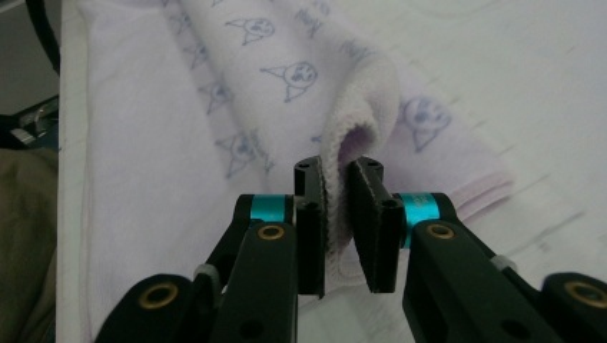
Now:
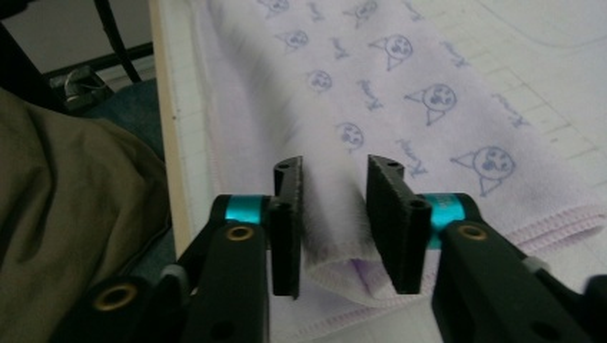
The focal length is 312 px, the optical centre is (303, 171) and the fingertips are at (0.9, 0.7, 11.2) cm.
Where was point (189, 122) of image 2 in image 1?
[73, 152]
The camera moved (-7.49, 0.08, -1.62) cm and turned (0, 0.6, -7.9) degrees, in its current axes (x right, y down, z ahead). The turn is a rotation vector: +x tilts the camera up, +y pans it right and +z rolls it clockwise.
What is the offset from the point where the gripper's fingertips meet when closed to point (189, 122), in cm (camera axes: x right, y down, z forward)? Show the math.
In image 1: (73, 152)
Lens distortion: small
With the camera's turn undone = (73, 152) rotated by (0, -0.6, 7.9) degrees = (73, 120)
Shift in x = 73 - 189 = -116 px
Pixels from centre = 73 - 303 = -230 px
Depth = (focal length * move right - pixels from centre * move ahead) / shift = (312 * (-7.49) - (-230) * (-1.62)) / (-116) = (-2336.88 - 372.6) / (-116) = -2709.48 / (-116) = 23.4 cm
Right of the camera = (x - centre x) * depth / focal length = (189 - 303) * 23.4 / 312 = -8.5 cm
Down from the camera = (y - centre y) * depth / focal length = (122 - 171) * 23.4 / 312 = -3.7 cm
Offset = (right, down, depth) - fingertips = (-8.5, -3.7, 23.4) - (0.9, 0.7, 11.2) = (-9.4, -4.4, 12.2) cm
Between the fingers? no
